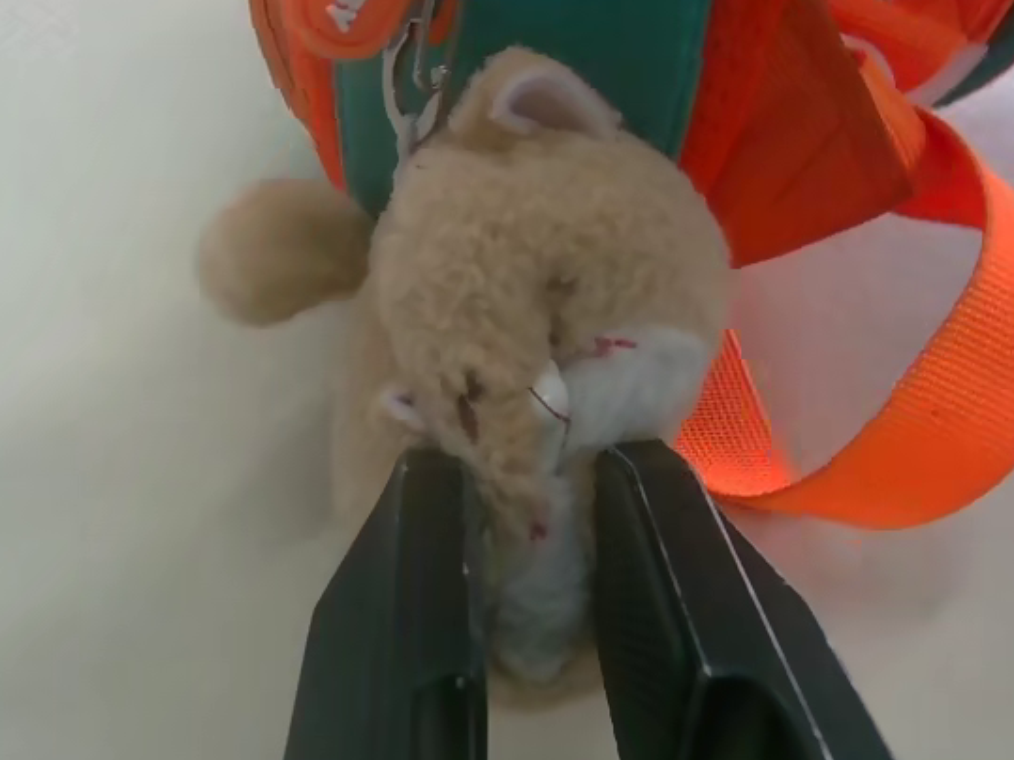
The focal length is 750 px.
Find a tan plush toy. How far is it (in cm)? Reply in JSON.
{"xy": [538, 281], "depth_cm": 8.1}
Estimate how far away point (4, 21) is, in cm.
25.0
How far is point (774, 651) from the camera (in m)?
0.06
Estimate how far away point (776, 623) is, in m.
0.06
